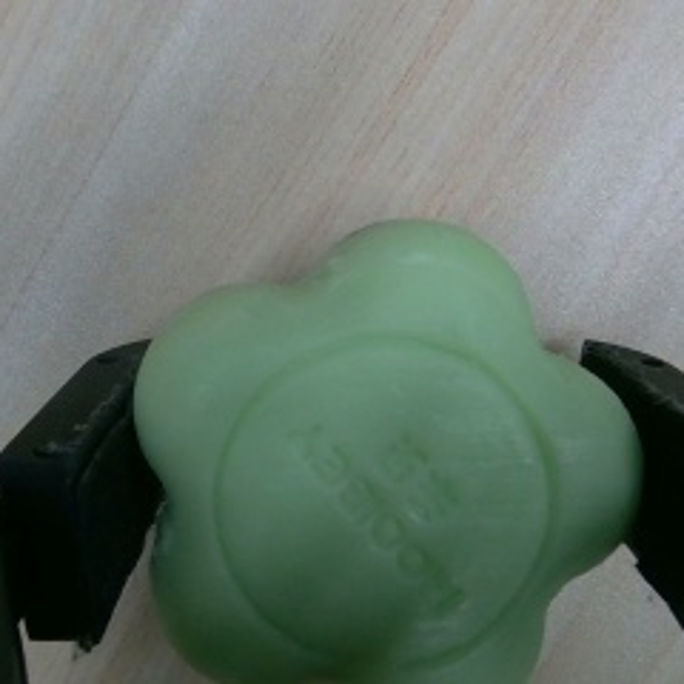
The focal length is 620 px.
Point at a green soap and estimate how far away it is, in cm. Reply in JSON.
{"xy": [394, 460], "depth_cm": 6.2}
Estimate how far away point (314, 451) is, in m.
0.06
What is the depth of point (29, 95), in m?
0.10
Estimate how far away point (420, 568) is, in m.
0.06
